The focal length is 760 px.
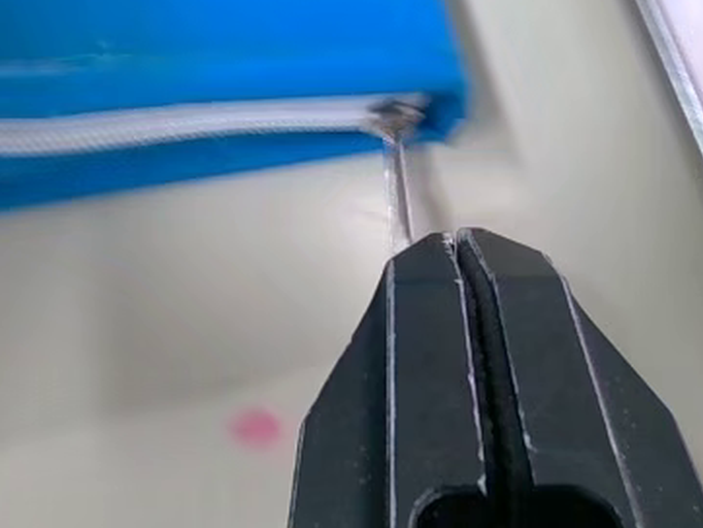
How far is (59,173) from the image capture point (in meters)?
0.111

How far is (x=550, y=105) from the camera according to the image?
0.415 ft

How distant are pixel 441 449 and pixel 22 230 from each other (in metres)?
0.076

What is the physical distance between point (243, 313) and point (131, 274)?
0.017 m

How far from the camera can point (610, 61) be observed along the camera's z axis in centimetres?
12.9

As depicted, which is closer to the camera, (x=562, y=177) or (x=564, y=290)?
(x=564, y=290)

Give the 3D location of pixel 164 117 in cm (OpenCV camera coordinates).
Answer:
(-2.6, -2.0, 10.5)

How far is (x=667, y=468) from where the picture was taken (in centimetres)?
6.1

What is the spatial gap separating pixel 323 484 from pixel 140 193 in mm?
68

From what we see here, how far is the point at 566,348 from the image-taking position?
0.069 m

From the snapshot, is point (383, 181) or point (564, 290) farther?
point (383, 181)

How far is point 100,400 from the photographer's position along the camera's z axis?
10.8 cm

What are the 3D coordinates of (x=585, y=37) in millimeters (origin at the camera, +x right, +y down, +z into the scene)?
(41, -40, 131)

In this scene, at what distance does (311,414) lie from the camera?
6.6 cm

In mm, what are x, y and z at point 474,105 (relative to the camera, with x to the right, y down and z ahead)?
(21, -26, 125)

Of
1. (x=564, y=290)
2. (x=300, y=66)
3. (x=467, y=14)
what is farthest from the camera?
(x=467, y=14)

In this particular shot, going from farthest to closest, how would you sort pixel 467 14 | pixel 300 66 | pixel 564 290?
1. pixel 467 14
2. pixel 300 66
3. pixel 564 290

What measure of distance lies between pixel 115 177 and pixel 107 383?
1.15 inches

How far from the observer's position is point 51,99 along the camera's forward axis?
99 mm

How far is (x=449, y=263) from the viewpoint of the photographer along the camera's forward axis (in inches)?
3.19

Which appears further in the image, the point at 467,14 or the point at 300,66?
the point at 467,14

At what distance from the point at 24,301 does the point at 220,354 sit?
2.8 cm

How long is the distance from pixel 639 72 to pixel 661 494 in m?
0.090
